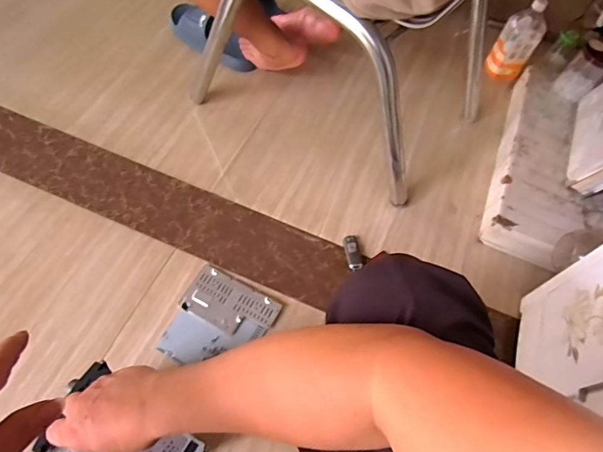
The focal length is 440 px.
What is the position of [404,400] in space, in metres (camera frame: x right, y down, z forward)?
(0.062, 0.106, 0.266)

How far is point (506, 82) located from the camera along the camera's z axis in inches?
49.67

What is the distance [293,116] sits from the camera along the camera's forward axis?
111.1 centimetres

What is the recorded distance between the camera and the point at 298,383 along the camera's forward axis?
315 mm

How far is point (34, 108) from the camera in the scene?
1.073 m

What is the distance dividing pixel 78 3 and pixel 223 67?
56.8cm

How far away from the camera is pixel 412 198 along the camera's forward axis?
1.021 m

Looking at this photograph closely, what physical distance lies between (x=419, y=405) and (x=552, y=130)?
1040 mm

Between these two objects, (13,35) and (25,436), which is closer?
(25,436)

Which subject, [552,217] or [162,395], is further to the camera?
[552,217]

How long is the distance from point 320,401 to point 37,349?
65.4 cm

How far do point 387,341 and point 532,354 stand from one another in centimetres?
59.0

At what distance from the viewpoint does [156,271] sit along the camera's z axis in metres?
0.867

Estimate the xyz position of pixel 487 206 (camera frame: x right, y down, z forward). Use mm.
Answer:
(428, -45, 1015)

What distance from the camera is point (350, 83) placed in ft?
3.935

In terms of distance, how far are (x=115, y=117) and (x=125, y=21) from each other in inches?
15.44

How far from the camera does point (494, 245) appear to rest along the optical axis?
0.958 m

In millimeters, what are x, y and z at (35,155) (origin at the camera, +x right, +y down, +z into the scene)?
(-609, -162, 1003)

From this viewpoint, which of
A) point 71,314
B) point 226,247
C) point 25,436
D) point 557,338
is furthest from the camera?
point 226,247

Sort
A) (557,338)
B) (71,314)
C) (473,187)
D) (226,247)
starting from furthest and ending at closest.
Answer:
(473,187) > (226,247) > (71,314) > (557,338)

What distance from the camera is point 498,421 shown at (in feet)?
0.709

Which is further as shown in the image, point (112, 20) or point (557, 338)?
point (112, 20)

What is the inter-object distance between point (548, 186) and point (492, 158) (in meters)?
0.160
